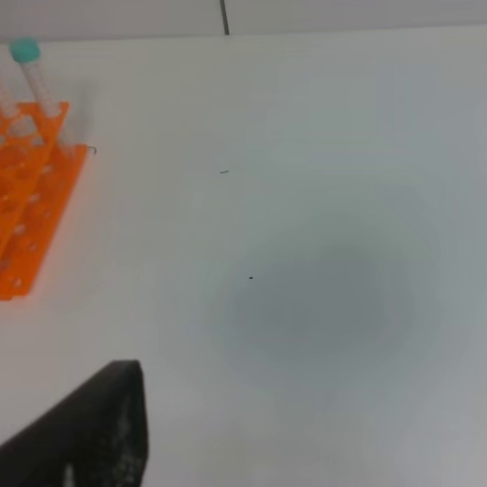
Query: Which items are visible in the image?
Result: An orange rack, a clear tube with a teal cap, a blurred dark object, a pale surface and a few small dark specks are visible.
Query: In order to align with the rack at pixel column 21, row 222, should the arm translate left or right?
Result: left
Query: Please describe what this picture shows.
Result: A mostly bare, pale work surface is seen from above, with part of an orange rack holding a clear tube with a teal cap at the left edge and a blurred dark object at the lower left.
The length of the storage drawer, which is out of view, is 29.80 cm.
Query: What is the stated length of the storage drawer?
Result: 29.80 cm
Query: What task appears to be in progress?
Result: Possibly handling capped tubes
